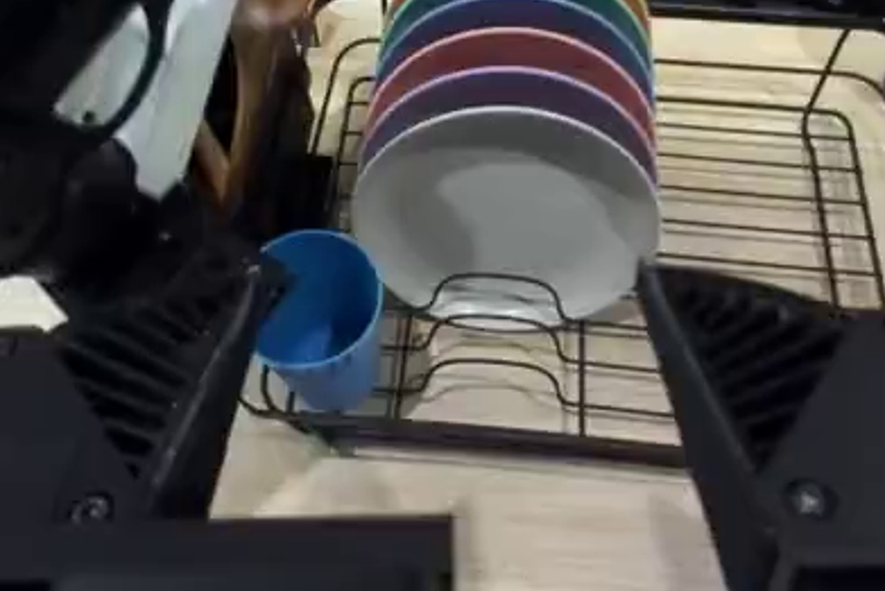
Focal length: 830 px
Let me know whether the white plate exceeds 40 cm in width.
nope
What depth does the camera see the white plate at, in cm?
Looks like 47.9 cm.
